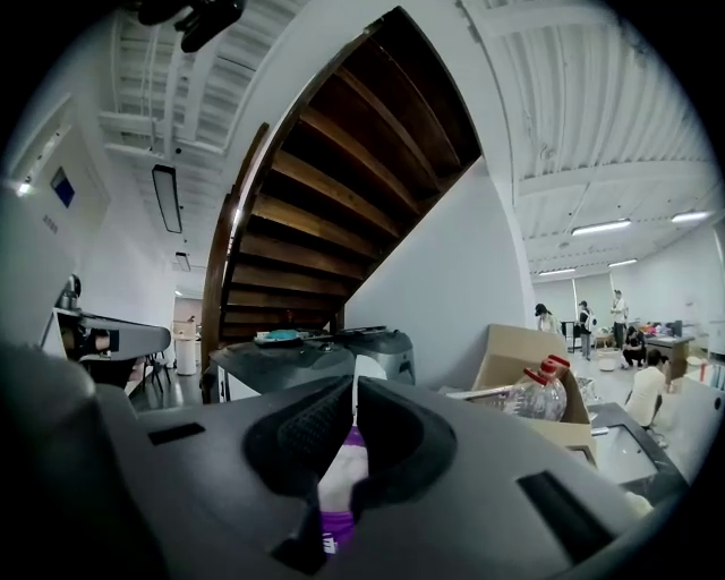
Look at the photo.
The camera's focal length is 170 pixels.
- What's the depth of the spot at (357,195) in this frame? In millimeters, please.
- 1089 millimeters
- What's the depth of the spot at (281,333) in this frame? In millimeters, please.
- 807 millimeters
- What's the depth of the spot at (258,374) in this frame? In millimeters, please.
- 435 millimeters
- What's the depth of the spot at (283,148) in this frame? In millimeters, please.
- 714 millimeters
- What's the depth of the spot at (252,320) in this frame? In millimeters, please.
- 1498 millimeters
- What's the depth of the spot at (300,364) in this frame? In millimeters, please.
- 487 millimeters
